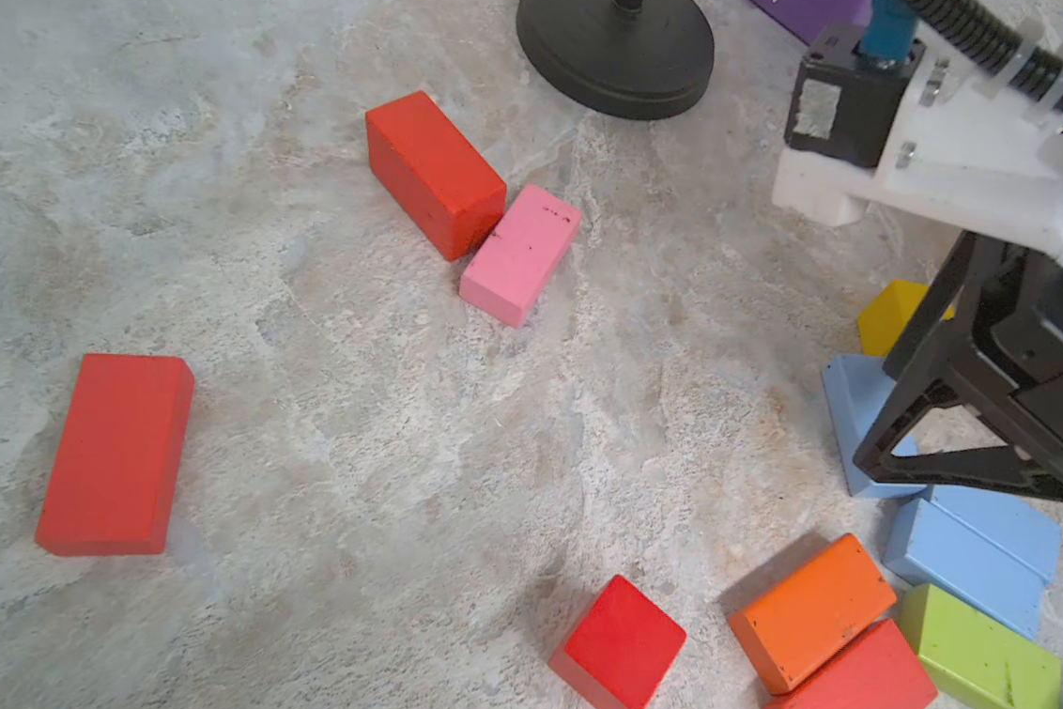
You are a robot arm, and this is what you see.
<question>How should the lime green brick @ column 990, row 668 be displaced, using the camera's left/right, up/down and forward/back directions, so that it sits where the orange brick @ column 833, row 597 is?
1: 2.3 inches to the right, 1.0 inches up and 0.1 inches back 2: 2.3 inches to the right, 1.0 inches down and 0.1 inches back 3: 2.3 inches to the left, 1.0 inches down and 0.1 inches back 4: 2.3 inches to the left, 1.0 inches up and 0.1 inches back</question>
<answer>4</answer>
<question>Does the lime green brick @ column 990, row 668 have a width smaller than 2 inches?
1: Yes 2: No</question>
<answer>1</answer>
